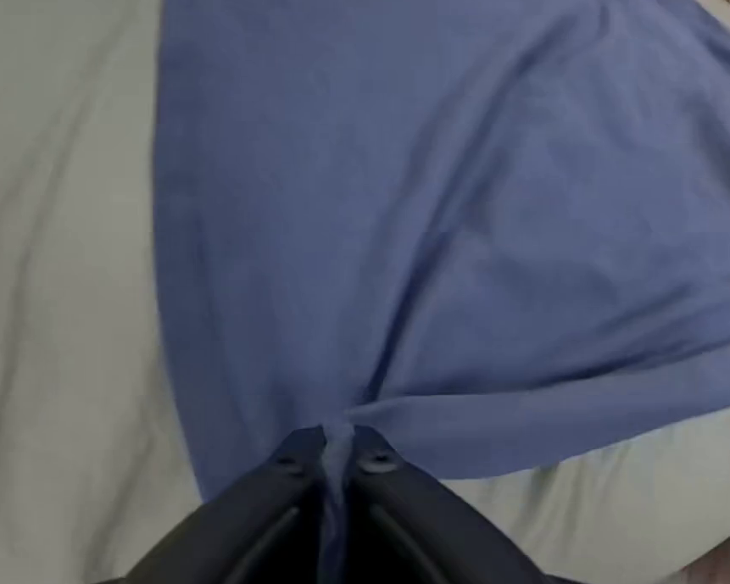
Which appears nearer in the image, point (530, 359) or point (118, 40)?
point (530, 359)

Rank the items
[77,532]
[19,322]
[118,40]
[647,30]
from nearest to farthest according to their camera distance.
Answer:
1. [77,532]
2. [19,322]
3. [118,40]
4. [647,30]

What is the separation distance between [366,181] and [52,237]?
5.62 inches

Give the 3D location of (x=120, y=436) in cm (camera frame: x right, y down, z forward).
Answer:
(-8.2, 5.1, 14.8)

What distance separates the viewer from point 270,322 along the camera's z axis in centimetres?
17.8

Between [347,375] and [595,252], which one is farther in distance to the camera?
[595,252]

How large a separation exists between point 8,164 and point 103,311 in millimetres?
99

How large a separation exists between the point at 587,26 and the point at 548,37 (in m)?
0.065

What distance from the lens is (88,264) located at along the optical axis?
172 mm

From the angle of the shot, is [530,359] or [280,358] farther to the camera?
[530,359]

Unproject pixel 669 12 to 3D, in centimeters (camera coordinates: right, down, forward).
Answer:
(35.3, -30.1, 41.3)

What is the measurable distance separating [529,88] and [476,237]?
130mm

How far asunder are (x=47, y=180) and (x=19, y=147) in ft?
0.101

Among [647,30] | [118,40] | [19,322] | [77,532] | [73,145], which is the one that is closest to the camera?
[77,532]

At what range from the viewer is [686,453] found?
0.196 metres

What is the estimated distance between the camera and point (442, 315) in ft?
0.641

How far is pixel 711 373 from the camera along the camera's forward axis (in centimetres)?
21.0

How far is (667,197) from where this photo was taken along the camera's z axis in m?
0.272

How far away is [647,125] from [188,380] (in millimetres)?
335

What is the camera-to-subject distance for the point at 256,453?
0.507 ft

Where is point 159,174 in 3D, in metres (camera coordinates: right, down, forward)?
(-0.091, -0.051, 0.197)

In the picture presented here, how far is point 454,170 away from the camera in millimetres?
234

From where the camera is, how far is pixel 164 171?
0.198 m
